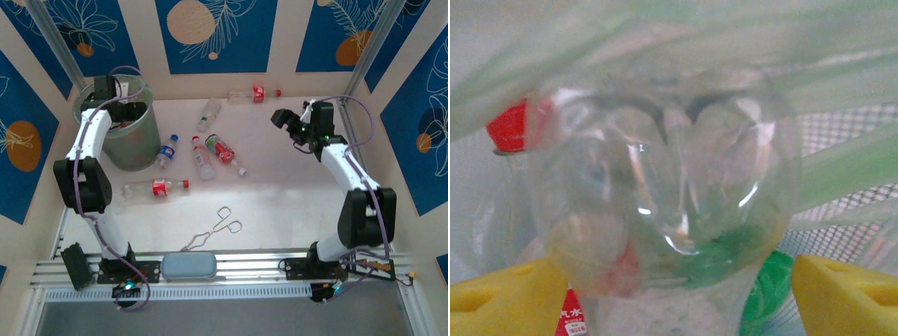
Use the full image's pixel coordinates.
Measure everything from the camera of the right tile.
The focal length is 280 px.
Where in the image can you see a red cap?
[509,126]

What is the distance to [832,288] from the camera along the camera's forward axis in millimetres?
72

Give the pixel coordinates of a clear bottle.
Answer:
(667,189)

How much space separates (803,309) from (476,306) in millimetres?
95

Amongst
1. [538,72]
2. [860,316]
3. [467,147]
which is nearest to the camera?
[860,316]

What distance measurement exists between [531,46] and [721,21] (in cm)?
22.3

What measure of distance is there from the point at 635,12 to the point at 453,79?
21.3cm

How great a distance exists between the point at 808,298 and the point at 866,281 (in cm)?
1.9

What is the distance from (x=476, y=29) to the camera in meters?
0.31

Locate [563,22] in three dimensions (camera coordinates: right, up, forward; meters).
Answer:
(-0.128, 0.168, 0.315)

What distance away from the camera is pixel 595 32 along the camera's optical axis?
322 millimetres

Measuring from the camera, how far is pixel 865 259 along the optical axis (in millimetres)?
290

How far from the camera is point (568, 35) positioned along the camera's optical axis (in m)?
0.32

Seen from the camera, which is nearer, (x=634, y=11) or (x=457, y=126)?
(x=457, y=126)

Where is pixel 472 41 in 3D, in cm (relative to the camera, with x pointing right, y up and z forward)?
(-22.4, 14.0, 30.2)

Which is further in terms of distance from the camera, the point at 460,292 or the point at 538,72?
the point at 538,72

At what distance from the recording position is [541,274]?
80 millimetres

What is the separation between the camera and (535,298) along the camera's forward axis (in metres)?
0.08

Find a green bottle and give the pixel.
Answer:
(768,280)

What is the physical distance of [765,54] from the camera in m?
0.34
